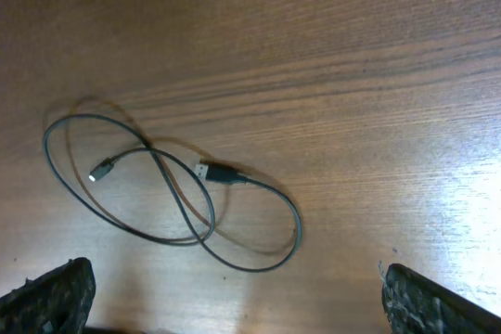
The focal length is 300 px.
**Question:** Relative to the small plug near x=99, y=171, which way, left or right in the camera view, is the gripper's sideways misalignment?
(a) left (b) right
**Answer:** b

**Question:** With the camera turning rightward, would whatever is at the centre of the current view leave the shot later or earlier than the small plug near x=99, y=171?
(a) earlier (b) later
**Answer:** b

